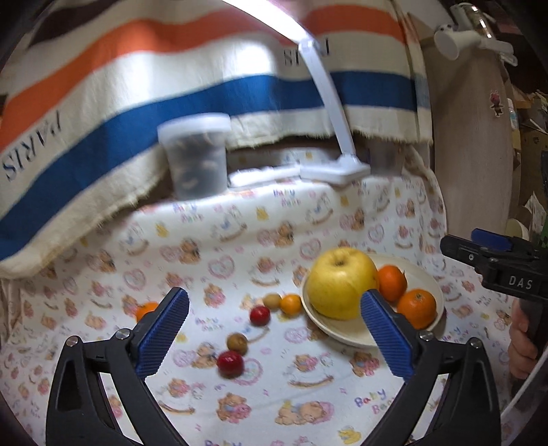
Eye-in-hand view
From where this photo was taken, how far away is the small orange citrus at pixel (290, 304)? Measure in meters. Looks like 0.24 meters.
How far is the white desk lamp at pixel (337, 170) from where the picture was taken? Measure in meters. 0.29 meters.
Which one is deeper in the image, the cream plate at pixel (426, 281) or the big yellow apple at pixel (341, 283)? It would be the cream plate.
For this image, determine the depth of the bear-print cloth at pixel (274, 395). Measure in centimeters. Roughly 15 centimeters from the viewpoint.
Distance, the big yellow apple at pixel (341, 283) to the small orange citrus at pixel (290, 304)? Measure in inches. Around 3 inches.
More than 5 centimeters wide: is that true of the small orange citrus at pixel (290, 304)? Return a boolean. false
